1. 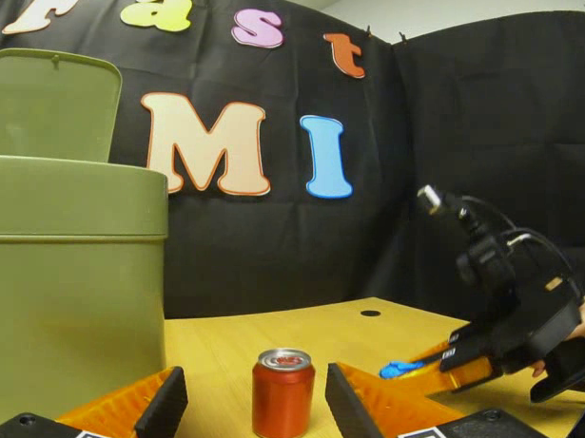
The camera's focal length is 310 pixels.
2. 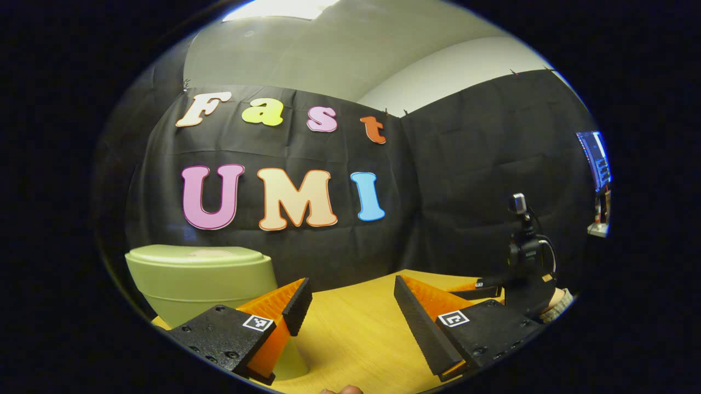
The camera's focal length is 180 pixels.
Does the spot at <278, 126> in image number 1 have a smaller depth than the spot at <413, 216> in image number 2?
yes
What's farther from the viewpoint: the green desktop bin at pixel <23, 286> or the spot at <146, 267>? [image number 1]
spot at <146, 267>
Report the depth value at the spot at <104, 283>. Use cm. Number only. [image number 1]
13.1
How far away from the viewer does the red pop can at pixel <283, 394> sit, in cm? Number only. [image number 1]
20.5
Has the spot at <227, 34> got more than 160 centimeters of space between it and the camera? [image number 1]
no
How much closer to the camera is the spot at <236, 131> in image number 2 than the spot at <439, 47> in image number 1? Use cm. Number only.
39.3
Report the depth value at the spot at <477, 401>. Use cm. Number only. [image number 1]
26.0
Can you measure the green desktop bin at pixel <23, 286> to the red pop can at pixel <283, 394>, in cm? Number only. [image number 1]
20.4
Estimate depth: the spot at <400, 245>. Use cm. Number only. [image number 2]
92.7
